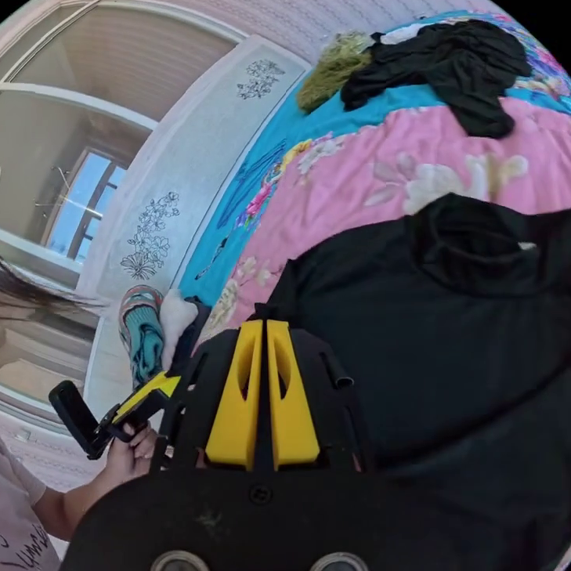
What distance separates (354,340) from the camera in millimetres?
215

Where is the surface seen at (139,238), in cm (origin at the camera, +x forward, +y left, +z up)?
(86.2, 65.1, 23.8)

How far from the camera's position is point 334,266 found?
0.267 meters

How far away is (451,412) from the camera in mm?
124

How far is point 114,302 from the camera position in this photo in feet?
2.744

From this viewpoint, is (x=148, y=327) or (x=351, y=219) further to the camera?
(x=148, y=327)

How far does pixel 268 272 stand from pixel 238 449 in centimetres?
37.7

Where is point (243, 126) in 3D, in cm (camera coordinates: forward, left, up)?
(100.1, 19.6, 84.6)

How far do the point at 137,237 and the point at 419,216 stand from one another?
41.18 inches

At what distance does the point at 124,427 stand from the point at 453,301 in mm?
365

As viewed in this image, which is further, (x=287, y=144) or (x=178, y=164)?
(x=178, y=164)

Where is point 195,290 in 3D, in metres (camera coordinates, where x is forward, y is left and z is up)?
(0.788, 0.339, -0.014)

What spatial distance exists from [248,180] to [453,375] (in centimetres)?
93.6

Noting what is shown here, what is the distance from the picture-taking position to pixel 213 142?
3.114 ft

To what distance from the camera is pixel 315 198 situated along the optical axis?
0.384 meters

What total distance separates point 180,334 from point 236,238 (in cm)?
34.3

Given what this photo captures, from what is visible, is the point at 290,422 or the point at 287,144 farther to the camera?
the point at 287,144

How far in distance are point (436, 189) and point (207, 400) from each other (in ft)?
0.956

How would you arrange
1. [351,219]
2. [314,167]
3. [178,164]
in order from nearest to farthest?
[351,219] < [314,167] < [178,164]

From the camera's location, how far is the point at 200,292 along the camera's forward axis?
73.5 cm

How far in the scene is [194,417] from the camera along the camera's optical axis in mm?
59

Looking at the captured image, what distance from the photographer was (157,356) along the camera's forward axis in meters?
0.459

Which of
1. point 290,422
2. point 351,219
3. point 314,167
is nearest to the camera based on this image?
point 290,422
